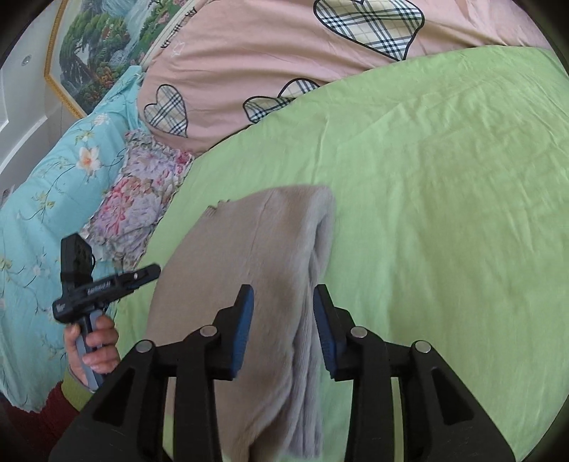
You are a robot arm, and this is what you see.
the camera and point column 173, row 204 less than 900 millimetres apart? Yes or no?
Yes
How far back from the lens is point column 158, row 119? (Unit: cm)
53.8 centimetres
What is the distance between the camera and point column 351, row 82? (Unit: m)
0.331 metres
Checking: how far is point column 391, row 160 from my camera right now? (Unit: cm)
23.6 centimetres
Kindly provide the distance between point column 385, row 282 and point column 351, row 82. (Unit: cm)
37.3 centimetres
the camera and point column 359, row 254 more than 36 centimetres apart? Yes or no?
No
